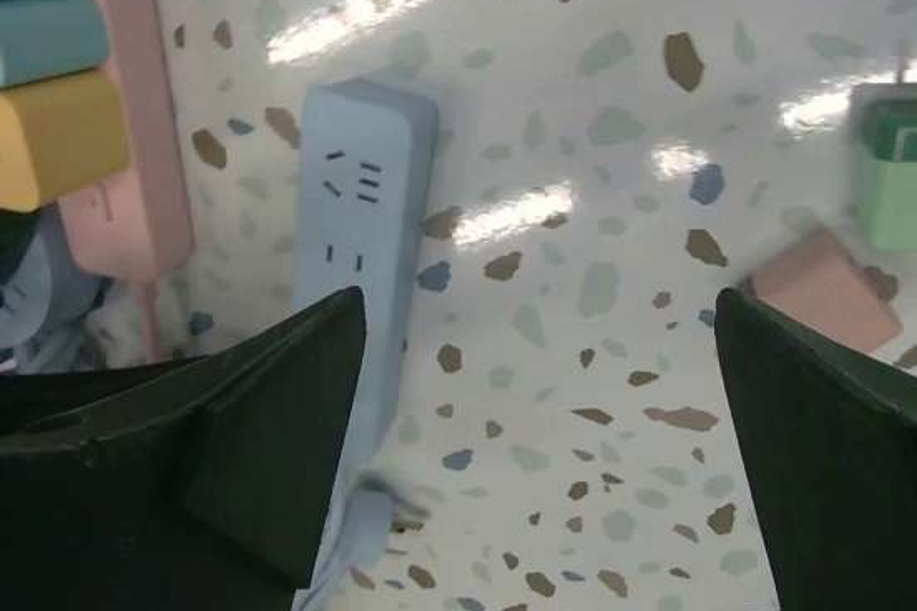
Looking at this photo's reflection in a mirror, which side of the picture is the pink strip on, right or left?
right
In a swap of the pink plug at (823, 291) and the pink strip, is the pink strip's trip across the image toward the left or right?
right
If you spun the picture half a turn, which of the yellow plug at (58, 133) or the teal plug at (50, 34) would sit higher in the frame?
the yellow plug
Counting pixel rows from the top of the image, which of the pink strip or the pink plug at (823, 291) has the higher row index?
the pink plug
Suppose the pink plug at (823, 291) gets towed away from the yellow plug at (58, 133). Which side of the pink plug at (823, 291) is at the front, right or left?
right
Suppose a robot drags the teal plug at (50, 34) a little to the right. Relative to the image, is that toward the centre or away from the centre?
toward the centre
